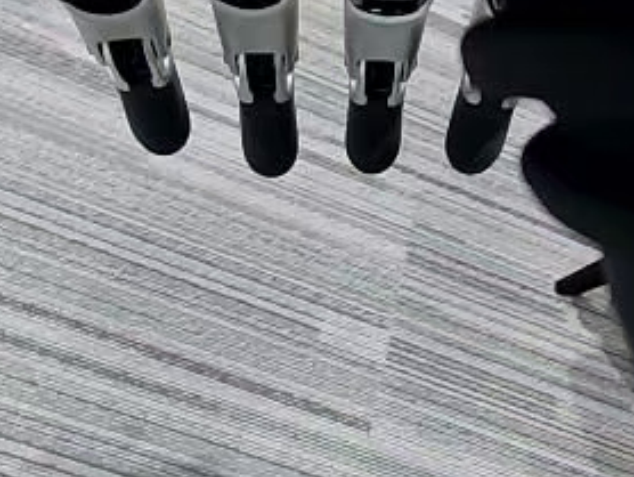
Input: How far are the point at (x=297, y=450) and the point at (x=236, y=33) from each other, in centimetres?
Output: 48.1
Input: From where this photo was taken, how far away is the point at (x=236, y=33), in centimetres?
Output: 15.4
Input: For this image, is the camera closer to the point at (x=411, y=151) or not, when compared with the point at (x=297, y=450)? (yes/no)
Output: No.
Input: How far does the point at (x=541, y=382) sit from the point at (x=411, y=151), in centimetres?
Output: 27.5
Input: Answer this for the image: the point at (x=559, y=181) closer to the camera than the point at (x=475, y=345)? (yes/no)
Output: Yes.
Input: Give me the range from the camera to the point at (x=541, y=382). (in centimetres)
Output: 68.8
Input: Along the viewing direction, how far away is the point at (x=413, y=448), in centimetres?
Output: 61.4
